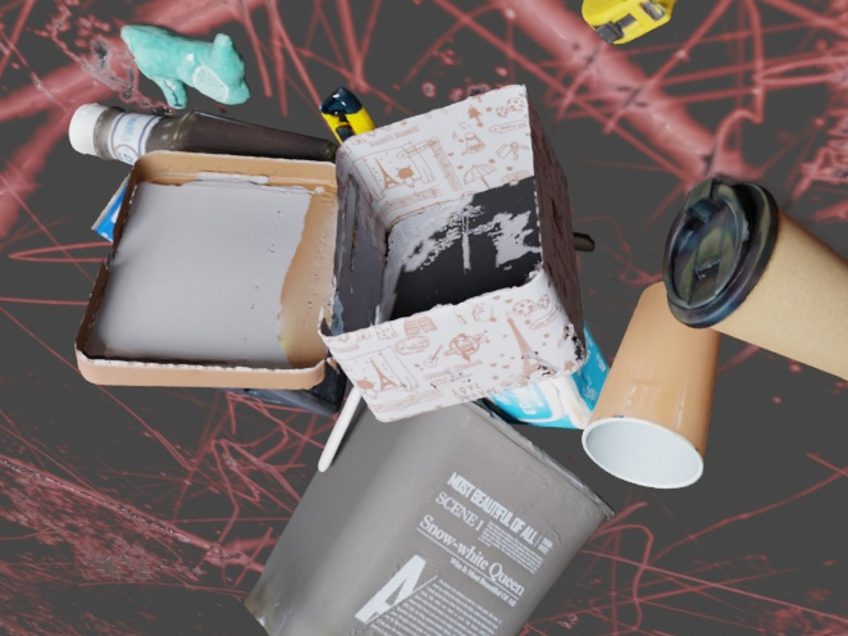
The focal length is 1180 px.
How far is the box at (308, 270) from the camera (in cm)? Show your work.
Edge pixels: (80, 369), (598, 353)
True span ≈ 29.9 cm
Apparent span = sqrt((598 - 80)^2 + (369 - 353)^2) = 518 px
Depth = focal length * true span / apparent span = 1180 * 29.9 / 518 = 68.1 cm
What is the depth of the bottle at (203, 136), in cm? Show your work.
Edge pixels: (68, 131), (334, 152)
True span ≈ 18.4 cm
Apparent span = sqrt((334 - 68)^2 + (152 - 131)^2) = 267 px
Depth = focal length * true span / apparent span = 1180 * 18.4 / 267 = 81.3 cm
